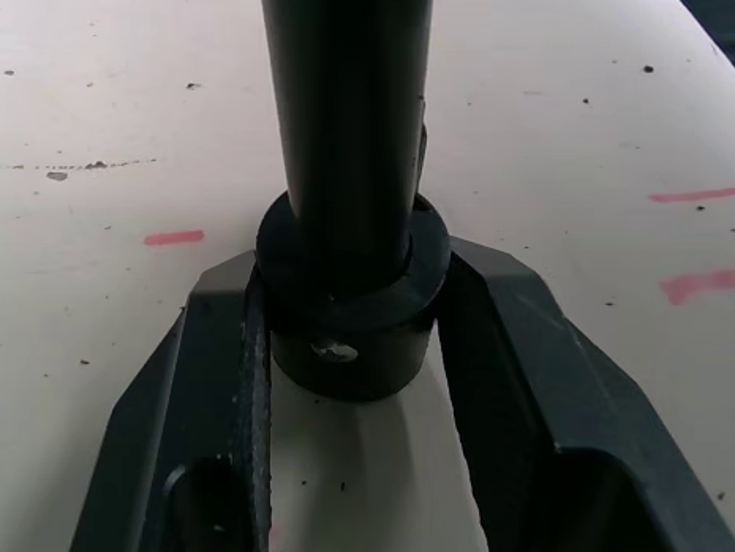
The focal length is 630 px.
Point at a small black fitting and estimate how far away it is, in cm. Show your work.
Position in the image: (354, 347)
Opposite edges: (265, 297), (433, 299)
Apparent size = sqrt((433 - 265)^2 + (299 - 297)^2) = 168 px
True size ≈ 2.2 cm
Depth = focal length * true size / apparent size = 630 * 2.2 / 168 = 8.2 cm
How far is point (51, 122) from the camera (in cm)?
14.2
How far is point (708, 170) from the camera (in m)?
0.13
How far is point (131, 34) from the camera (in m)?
0.16
